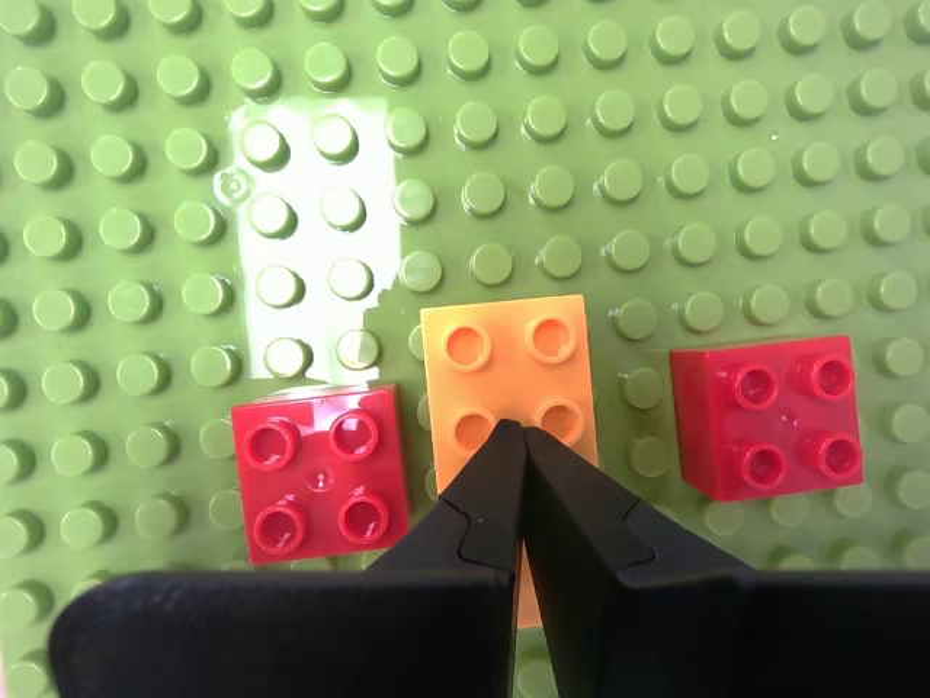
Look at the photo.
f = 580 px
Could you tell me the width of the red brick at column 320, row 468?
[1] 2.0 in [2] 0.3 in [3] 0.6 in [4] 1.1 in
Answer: [4] 1.1 in
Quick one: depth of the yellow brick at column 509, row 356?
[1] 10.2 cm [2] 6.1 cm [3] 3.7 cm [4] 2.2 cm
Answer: [1] 10.2 cm
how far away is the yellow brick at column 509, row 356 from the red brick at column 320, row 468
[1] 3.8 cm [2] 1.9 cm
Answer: [1] 3.8 cm
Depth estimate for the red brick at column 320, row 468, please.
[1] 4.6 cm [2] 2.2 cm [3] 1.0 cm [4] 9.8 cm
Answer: [4] 9.8 cm
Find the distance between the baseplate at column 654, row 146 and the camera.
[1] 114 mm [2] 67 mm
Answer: [1] 114 mm
